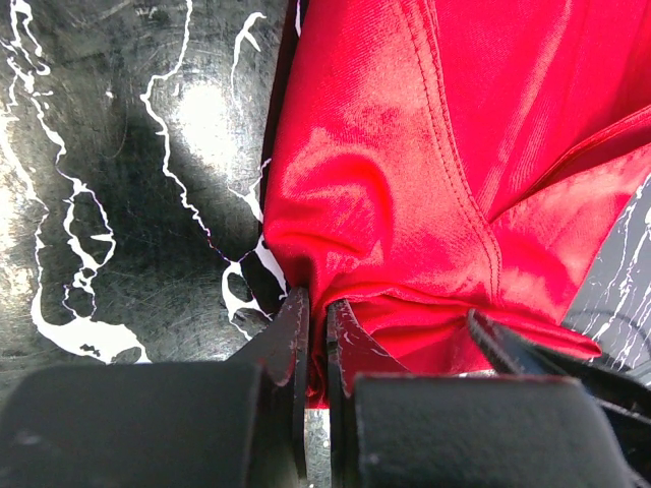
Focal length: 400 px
Forward gap along the gripper's pointing direction between gripper tips and the cloth at (x=462, y=149)? Reply in plain English. Answer: 5.5 centimeters ahead.
teleop check: sideways distance from claw to the cloth at (x=462, y=149)? Reply in plain English. Answer: Should be 5.8 centimeters right.
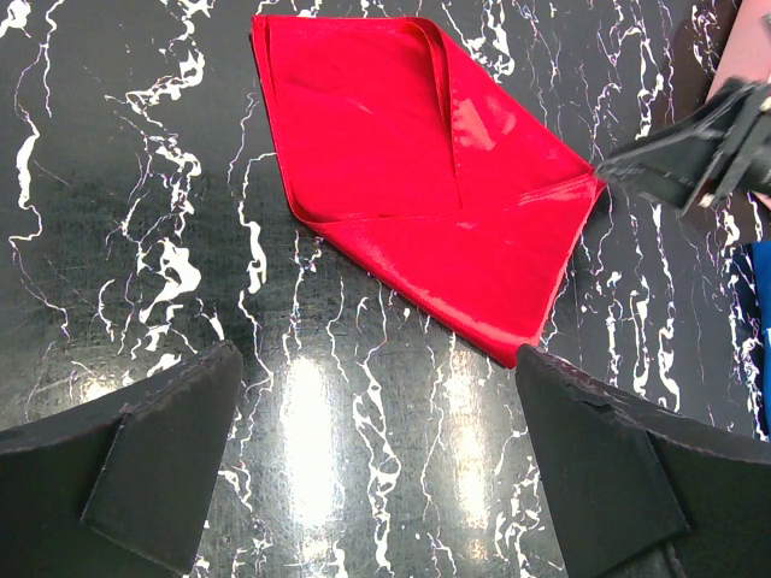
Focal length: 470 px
Forward gap along the gripper's pointing direction between gripper tips and the red napkin at (x=413, y=163)? Reply in plain English. Answer: 26.0 centimeters ahead.
teleop check: sideways distance from claw to the red napkin at (x=413, y=163)? Reply in plain English. Answer: Should be 2.3 centimeters right.
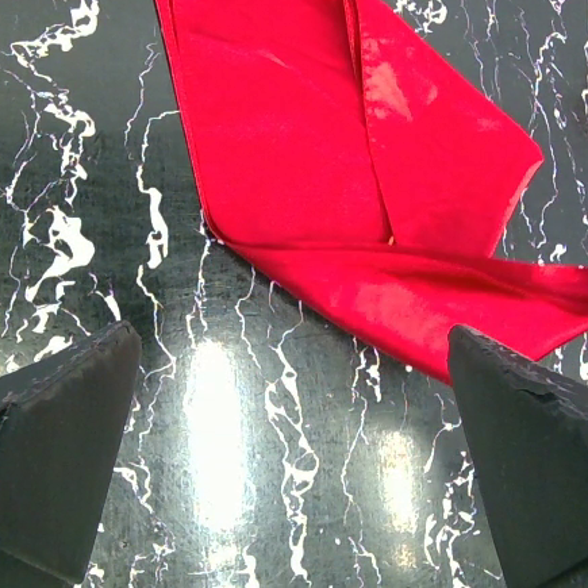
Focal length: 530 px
Forward gap along the gripper's pointing direction between gripper tips and the red napkin at (x=357, y=169)? Reply in plain English. Answer: 23.5 centimeters ahead.
teleop check: sideways distance from claw to the red napkin at (x=357, y=169)? Reply in plain English. Answer: Should be 4.1 centimeters right.
